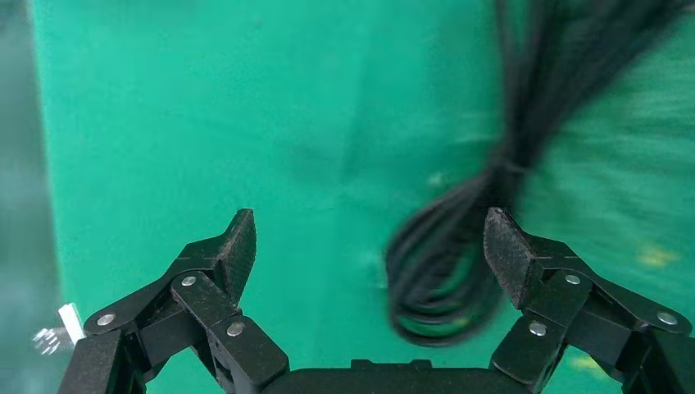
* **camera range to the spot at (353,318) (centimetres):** 21.3
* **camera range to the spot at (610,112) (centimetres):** 13.3
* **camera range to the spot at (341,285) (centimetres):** 21.0
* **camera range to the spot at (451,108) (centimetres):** 15.7
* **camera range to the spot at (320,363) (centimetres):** 23.6
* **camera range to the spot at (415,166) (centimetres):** 17.1
